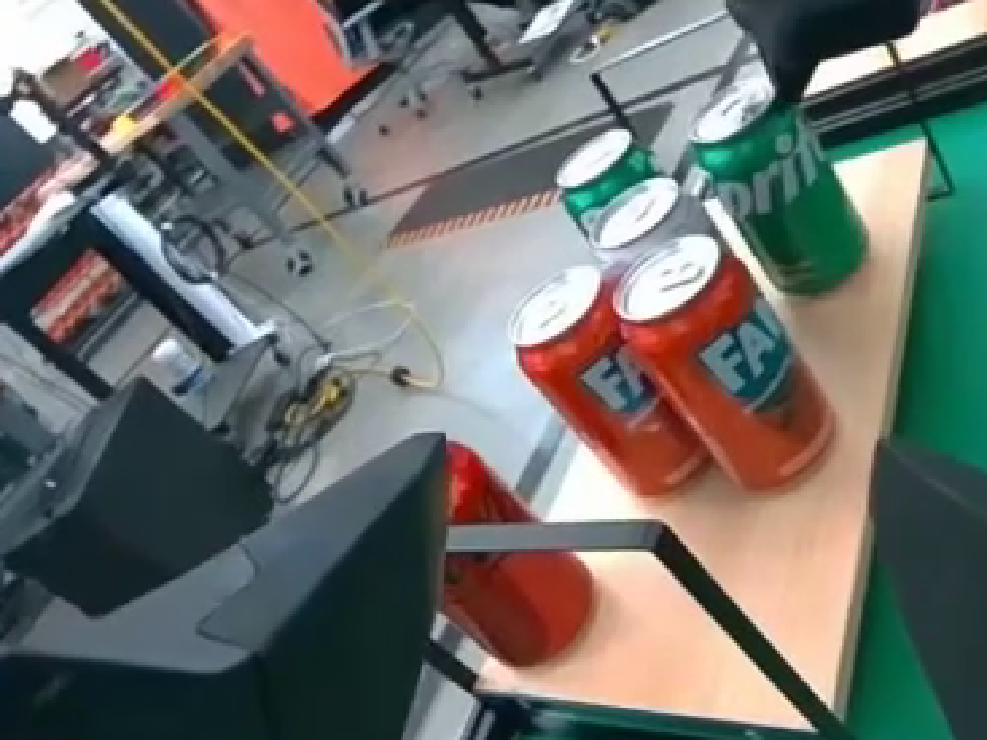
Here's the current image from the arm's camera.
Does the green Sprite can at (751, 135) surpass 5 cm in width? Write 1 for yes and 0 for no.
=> 1
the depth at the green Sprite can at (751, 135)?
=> About 46.6 cm
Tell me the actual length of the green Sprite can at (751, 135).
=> About 13.2 cm
